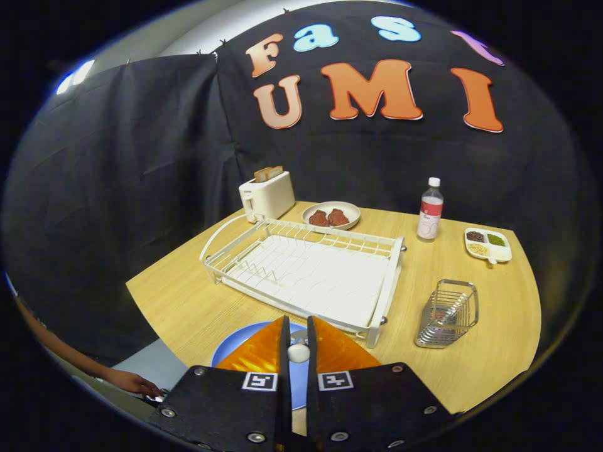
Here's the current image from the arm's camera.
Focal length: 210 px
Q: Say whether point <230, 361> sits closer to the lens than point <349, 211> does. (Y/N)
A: Y
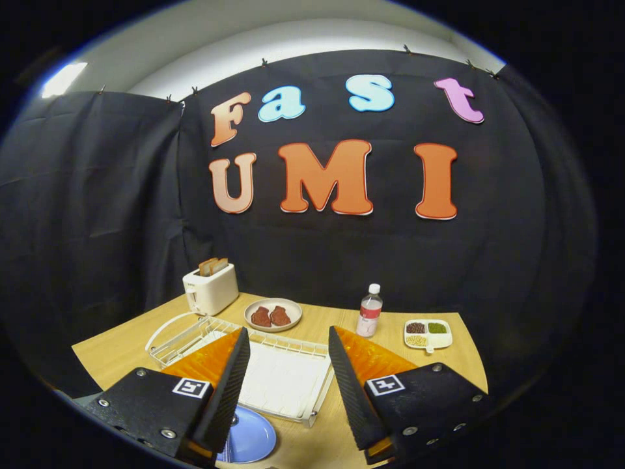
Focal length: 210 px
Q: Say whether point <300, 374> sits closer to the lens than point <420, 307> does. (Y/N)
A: Y
